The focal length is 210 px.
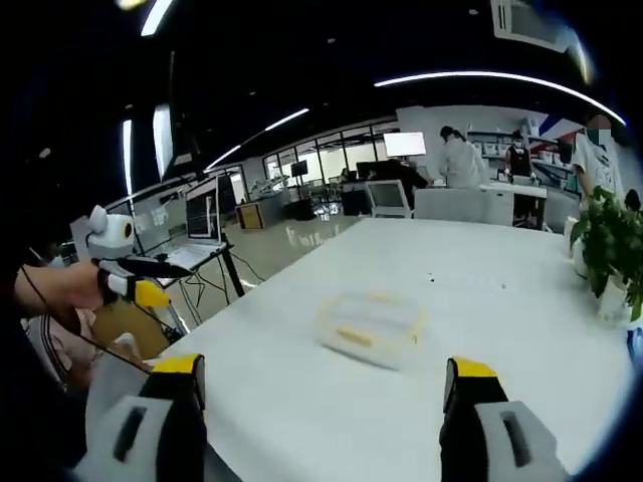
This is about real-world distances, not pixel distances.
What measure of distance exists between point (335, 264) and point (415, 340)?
0.413m

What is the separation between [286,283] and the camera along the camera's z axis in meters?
0.651

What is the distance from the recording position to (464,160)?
1.430m

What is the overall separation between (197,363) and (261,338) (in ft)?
1.235

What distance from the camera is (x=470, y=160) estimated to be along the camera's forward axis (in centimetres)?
138.9

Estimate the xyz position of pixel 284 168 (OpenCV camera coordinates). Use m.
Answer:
(-0.995, -2.280, 5.058)

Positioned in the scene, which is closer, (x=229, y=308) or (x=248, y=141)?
(x=229, y=308)

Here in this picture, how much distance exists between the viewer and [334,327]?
0.428 m

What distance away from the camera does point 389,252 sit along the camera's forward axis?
71.7cm

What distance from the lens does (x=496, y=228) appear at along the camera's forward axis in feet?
2.407

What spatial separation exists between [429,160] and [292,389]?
180.77 inches

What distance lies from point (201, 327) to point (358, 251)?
23.08 inches

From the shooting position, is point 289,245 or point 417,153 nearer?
point 417,153

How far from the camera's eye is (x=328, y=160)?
187.26 inches

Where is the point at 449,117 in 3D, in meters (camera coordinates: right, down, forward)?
(2.558, -2.822, 3.045)

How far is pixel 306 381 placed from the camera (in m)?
0.314

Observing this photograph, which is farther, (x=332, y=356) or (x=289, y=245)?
(x=289, y=245)

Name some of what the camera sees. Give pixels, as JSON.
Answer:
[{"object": "green potted plant", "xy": [606, 246]}, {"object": "long white table", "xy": [522, 301]}]
